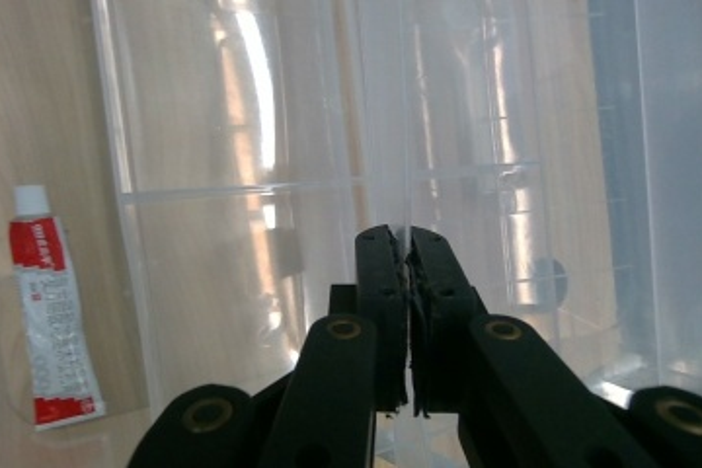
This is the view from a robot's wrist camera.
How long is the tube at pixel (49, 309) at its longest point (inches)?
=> 5.1
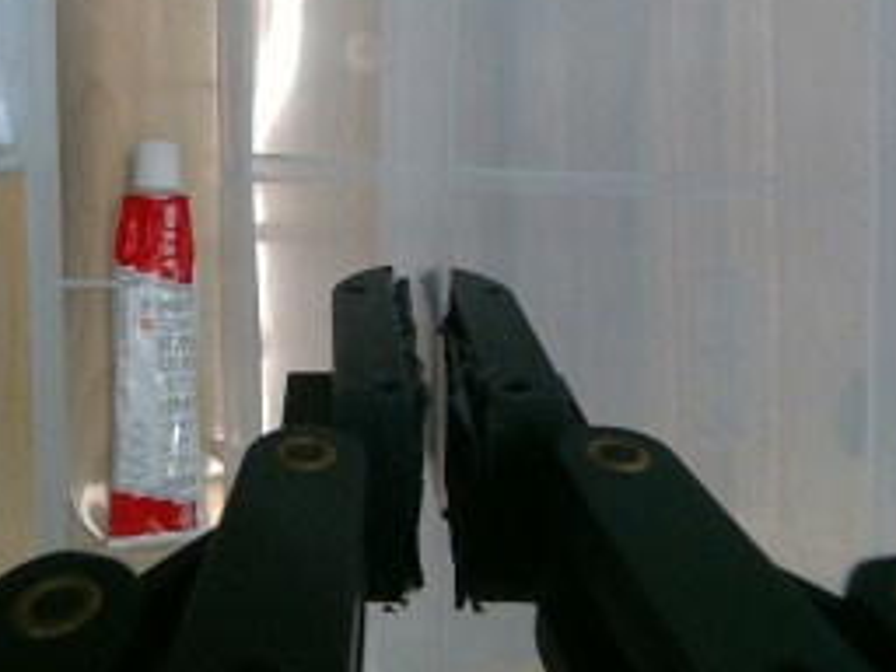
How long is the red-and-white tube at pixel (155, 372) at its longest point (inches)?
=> 4.8
